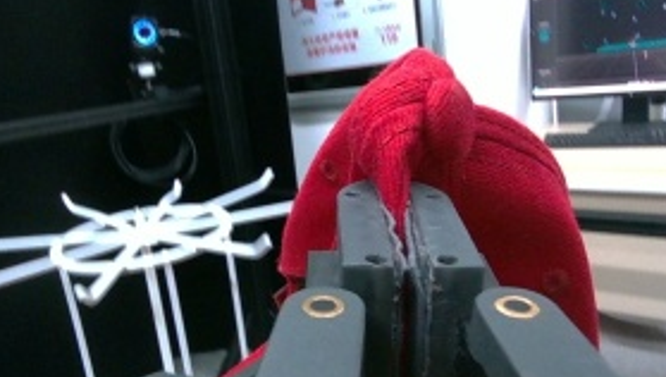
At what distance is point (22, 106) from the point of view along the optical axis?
1280 mm

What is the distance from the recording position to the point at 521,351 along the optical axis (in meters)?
0.061

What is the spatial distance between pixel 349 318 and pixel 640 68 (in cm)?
175.8

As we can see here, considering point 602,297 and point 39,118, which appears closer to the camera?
point 39,118

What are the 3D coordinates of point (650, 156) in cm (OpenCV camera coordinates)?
(80.8, -8.2, 129.7)

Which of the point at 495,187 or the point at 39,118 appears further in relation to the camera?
the point at 39,118

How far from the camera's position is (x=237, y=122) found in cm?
164.3

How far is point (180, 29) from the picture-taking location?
1597 mm

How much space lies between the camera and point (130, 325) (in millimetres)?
1525

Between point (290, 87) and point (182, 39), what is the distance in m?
0.385

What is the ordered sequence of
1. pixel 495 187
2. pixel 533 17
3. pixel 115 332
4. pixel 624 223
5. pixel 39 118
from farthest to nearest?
pixel 533 17
pixel 115 332
pixel 39 118
pixel 624 223
pixel 495 187

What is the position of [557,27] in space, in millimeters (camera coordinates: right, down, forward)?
(718, -515, 1641)

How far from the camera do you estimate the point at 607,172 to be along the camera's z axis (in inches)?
49.79

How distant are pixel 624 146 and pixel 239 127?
112.8cm

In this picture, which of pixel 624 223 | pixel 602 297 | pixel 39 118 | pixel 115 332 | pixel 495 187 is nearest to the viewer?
pixel 495 187

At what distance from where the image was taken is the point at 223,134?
1.627 m

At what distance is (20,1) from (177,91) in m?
0.454

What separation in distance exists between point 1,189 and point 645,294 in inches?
63.57

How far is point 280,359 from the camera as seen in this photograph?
6.1 cm

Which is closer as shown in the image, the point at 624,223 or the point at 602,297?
the point at 624,223

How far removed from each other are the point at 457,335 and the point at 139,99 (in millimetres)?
1559

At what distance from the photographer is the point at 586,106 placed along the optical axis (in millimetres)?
1796

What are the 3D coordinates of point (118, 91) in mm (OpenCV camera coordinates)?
(-604, -272, 1467)
